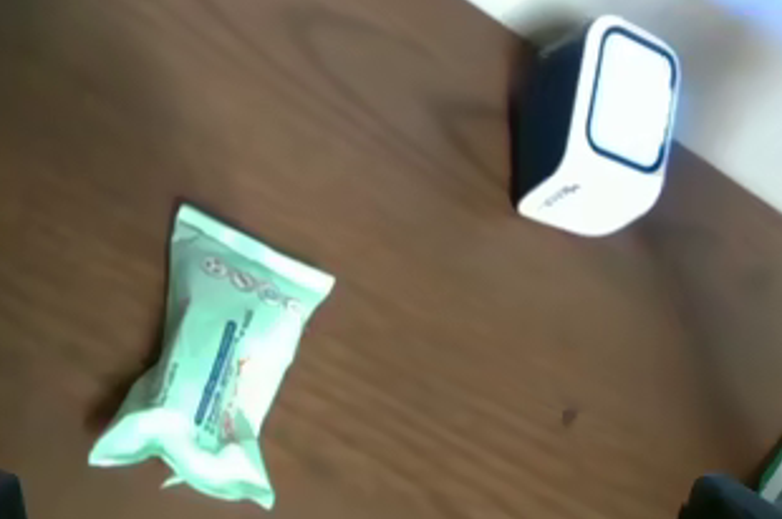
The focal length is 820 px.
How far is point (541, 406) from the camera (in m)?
0.505
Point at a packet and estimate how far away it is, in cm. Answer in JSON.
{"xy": [248, 293], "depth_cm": 38.7}
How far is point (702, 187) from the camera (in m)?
0.679
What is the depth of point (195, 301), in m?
0.368
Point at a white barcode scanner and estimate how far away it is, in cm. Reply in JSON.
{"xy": [596, 109], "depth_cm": 51.1}
